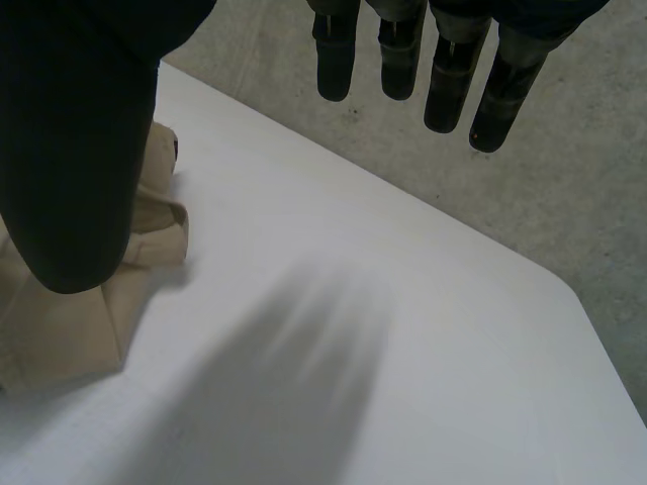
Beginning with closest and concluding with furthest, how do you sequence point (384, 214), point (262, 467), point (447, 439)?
point (262, 467) < point (447, 439) < point (384, 214)

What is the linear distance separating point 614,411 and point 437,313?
0.193 meters

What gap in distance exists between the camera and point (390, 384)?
27.5 centimetres

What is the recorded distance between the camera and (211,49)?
689 millimetres

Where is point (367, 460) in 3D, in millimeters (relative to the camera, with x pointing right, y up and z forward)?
(26, -122, 219)

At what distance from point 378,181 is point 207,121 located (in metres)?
0.277

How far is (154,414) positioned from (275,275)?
0.479 feet

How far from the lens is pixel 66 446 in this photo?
164 millimetres

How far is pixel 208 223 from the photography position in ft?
1.114

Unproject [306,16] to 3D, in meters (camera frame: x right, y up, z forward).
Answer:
(-0.021, 0.350, 0.622)

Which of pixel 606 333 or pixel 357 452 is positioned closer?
pixel 357 452

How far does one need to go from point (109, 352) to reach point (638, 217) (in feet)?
2.291

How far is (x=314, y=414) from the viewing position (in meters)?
0.229

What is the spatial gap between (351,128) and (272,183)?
0.257m

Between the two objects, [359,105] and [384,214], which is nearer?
[384,214]

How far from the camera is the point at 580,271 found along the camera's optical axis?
637 mm

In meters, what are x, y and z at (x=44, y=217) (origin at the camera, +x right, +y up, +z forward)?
(-0.054, 0.004, 0.078)

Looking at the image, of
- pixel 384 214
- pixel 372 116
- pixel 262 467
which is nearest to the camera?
pixel 262 467

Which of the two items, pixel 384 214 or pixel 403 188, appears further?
pixel 403 188

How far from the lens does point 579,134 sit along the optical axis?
56.6 cm

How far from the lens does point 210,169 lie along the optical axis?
1.413ft

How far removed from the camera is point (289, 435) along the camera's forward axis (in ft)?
0.693

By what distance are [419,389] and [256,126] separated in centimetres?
47.5
